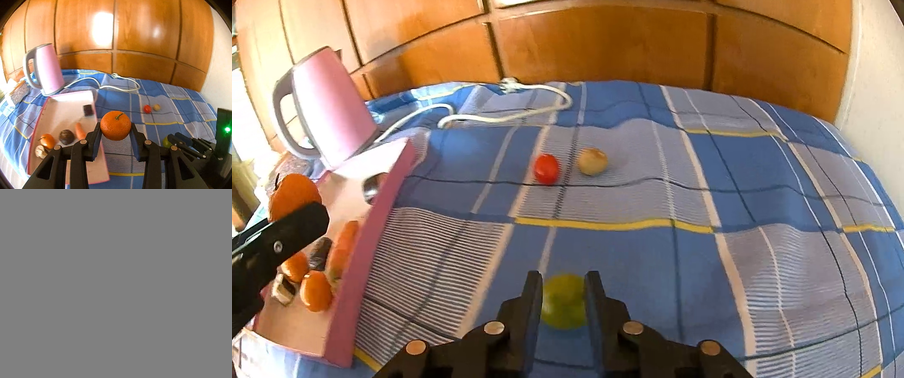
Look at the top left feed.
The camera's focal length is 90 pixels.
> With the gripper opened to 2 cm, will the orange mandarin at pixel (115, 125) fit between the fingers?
nope
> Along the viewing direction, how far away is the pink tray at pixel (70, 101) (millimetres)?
304 mm
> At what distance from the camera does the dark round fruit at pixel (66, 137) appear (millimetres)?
173 mm
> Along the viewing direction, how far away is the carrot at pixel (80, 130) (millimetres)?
195 mm
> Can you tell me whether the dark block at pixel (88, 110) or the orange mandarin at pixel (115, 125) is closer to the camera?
the orange mandarin
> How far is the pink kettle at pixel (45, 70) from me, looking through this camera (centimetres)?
27.1 cm
